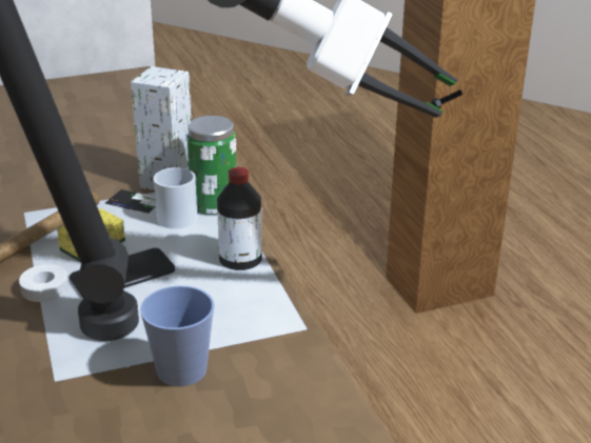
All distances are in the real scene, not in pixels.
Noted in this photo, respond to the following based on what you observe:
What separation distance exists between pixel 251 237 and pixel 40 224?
0.35 metres

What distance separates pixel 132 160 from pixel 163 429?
715 millimetres

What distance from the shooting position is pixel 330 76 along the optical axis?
110.2 cm

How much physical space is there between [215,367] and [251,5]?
46.3 centimetres

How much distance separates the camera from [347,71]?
1091 millimetres

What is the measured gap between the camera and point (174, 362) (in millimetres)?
1143

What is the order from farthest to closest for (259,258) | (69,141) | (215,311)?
(259,258) > (215,311) > (69,141)

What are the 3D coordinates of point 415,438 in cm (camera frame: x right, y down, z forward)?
(30.5, 55.1, 236.5)

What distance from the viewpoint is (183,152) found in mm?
1589

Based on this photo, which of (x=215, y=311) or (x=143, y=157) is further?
(x=143, y=157)

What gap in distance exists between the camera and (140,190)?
1605 mm

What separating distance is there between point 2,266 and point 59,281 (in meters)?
0.12

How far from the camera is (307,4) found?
1083 millimetres

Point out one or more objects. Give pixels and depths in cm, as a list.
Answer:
- cup [178,344]: 112.3 cm
- card [133,201]: 157.1 cm
- mug [175,198]: 146.7 cm

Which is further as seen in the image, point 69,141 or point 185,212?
point 185,212

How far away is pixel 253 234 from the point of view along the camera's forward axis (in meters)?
1.37

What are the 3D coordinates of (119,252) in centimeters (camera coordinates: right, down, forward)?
(-23.5, 4.1, 123.2)

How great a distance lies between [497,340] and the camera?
8.889 ft
